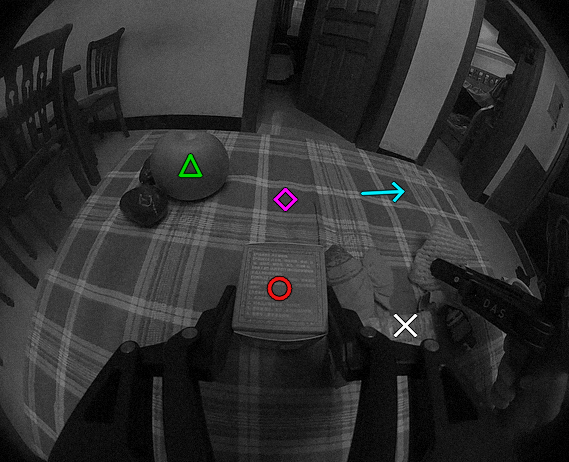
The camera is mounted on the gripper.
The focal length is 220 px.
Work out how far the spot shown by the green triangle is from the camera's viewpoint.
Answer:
165 mm
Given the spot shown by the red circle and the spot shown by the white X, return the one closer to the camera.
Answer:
The spot shown by the red circle
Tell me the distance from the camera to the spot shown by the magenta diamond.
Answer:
220 mm
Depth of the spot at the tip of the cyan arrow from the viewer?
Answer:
269 mm
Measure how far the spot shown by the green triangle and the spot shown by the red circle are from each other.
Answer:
129 mm
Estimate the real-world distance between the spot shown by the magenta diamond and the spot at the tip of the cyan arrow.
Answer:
174 mm
